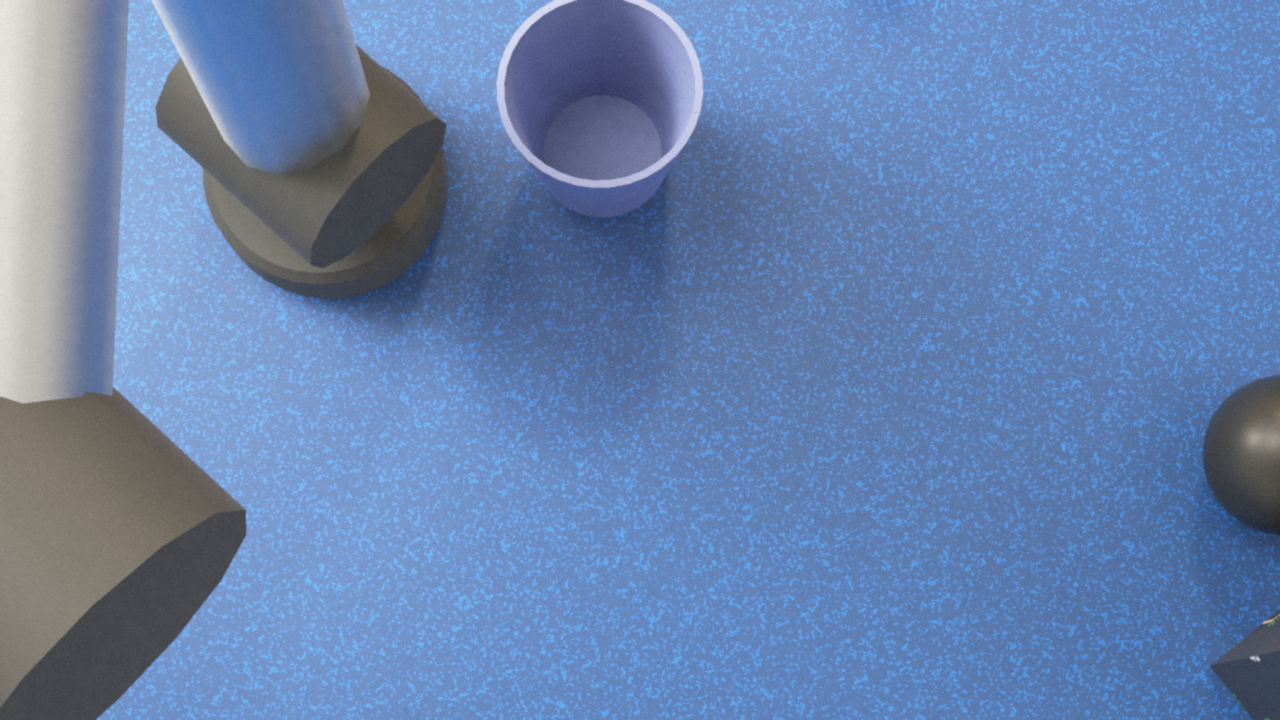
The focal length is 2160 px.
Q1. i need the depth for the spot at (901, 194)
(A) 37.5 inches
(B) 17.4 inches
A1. A

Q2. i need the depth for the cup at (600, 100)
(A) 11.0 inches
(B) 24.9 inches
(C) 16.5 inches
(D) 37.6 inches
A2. D

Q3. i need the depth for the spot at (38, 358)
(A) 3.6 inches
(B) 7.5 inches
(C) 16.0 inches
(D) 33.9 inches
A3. C

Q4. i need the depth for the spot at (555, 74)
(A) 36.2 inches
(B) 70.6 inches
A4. A

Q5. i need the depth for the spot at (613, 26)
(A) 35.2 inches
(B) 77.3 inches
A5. A

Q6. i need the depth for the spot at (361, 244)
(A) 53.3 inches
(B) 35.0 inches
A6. B

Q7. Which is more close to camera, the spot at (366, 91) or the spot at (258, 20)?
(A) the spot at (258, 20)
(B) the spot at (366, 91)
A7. A

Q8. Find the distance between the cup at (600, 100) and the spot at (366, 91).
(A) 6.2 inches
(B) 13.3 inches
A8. A

